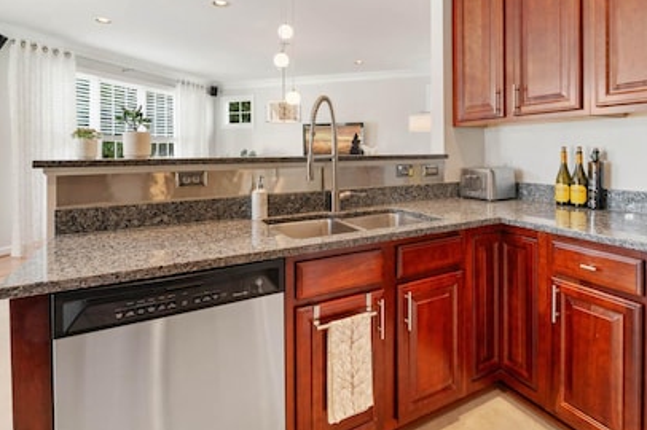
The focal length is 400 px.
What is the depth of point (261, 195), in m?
1.780
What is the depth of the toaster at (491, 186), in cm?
235.5
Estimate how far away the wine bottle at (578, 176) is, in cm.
207.6
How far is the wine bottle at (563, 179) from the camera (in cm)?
215.0
